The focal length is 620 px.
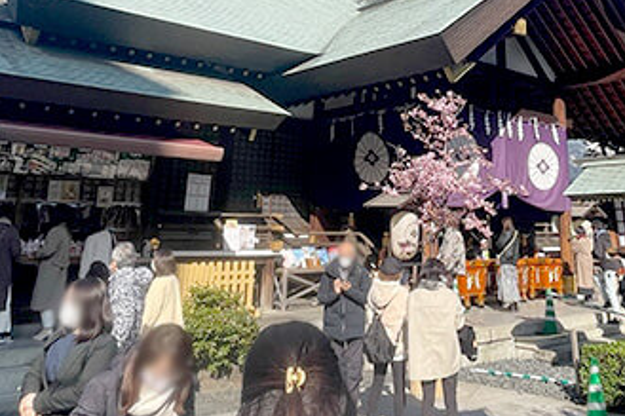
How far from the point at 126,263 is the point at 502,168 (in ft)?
23.2

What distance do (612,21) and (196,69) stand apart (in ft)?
28.5

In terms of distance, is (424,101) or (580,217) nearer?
(424,101)

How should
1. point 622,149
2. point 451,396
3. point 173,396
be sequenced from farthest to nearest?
point 622,149, point 451,396, point 173,396

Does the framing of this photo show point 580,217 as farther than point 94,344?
Yes

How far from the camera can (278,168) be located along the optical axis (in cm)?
1370

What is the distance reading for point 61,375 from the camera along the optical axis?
3.58m

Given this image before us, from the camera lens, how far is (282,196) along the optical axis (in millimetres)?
13694

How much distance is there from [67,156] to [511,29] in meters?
8.09

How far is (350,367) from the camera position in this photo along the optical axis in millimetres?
6693

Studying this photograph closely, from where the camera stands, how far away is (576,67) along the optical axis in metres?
13.3

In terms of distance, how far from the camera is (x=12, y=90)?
30.6ft

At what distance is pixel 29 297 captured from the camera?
1144 cm

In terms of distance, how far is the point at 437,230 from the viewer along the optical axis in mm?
11838

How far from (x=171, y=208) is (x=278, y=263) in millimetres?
2374

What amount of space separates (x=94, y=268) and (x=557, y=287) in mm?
11759

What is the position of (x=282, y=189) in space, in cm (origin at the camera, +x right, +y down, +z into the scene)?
(-56, -46, 1369)

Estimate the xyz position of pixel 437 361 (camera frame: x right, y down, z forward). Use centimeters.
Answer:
(128, 150, 632)

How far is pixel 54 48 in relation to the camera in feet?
36.5

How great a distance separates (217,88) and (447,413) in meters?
7.49

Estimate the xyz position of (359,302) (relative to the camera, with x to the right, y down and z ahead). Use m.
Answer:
(0.54, 0.96, 6.67)

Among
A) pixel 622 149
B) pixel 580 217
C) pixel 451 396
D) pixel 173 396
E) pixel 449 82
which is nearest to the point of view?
pixel 173 396

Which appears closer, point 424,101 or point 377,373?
point 377,373
